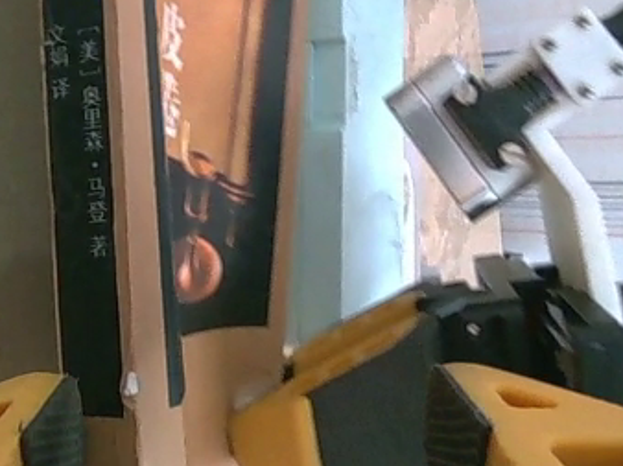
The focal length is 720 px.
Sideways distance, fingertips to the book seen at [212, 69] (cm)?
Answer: Left: 1.1 centimeters
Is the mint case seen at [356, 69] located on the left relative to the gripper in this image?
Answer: No
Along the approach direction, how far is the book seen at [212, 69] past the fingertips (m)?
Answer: Approximately 0.102 meters
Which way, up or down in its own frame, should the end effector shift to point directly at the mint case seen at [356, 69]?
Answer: Down
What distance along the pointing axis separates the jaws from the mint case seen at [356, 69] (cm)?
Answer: Approximately 18.6 centimeters
